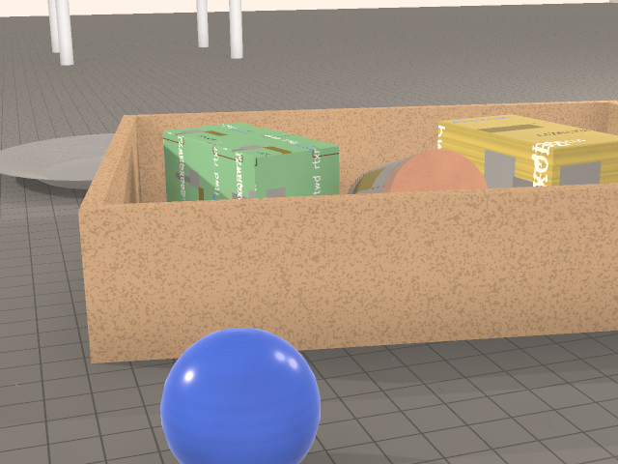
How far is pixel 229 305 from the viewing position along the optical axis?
0.43m

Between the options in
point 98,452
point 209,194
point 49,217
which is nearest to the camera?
point 98,452

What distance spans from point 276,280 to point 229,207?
4.3cm

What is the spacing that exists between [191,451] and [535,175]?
326 millimetres

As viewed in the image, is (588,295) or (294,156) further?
(294,156)

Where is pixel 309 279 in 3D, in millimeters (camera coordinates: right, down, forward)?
(0, 23, 429)

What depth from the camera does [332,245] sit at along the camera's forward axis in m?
0.43

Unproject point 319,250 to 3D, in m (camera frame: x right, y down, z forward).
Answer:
(0.005, 0.009, 0.426)

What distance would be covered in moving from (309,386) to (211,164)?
293 mm

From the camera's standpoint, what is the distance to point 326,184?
1.864ft

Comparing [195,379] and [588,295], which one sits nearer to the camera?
[195,379]

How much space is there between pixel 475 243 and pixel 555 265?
0.143 feet

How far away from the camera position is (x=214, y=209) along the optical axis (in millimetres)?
414

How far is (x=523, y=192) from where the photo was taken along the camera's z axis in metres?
0.43

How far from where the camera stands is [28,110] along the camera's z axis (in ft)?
4.15

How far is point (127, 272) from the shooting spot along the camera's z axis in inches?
16.40

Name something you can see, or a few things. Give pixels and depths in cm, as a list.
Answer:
- ball (240, 401): 29.2 cm

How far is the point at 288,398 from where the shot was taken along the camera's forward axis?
0.30 m
